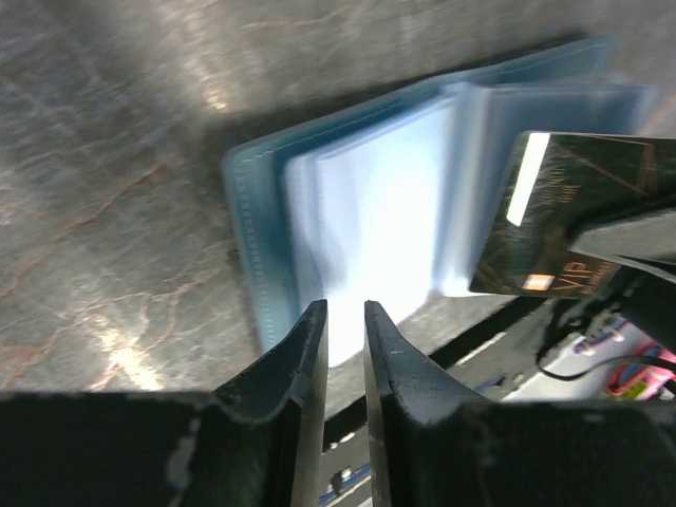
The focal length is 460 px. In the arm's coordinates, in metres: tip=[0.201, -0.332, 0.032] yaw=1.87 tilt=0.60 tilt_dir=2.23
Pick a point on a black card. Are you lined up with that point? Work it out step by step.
Black card: pixel (582, 173)
Going straight down, the gripper lands at: (326, 289)
Gap right in the picture ≈ 0.077 m
Gap up in the picture ≈ 0.037 m
Picture right, in the arm's axes = (cos(yaw), sin(yaw)) = (cos(1.87), sin(1.87)) = (-0.295, 0.956)
Picture up, in the arm's axes = (-sin(yaw), cos(yaw)) = (-0.956, -0.295)
Move = gap right × picture right + gap up × picture up = 0.077 × (-0.295, 0.956) + 0.037 × (-0.956, -0.295) = (-0.058, 0.063) m
New position = tip + move = (0.201, -0.332) + (-0.058, 0.063) = (0.143, -0.269) m
Length of the move = √((-0.058)² + 0.063²) = 0.086 m
Lined up (within 0.02 m)? 0.086 ≥ 0.02, so no
